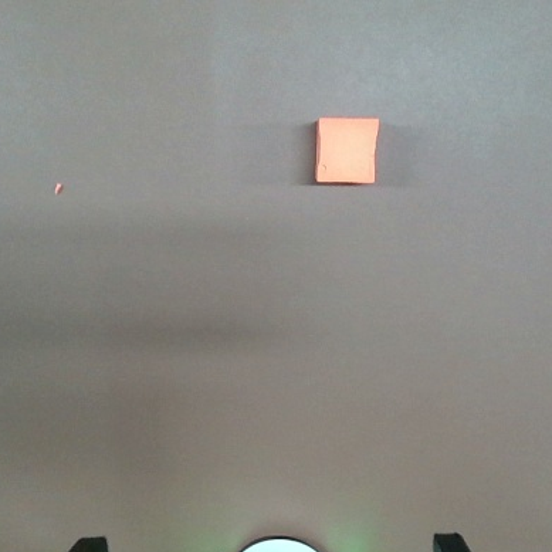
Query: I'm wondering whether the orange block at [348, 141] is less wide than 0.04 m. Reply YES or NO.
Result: NO
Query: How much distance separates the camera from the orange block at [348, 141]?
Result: It's roughly 57.0 cm from the lens.
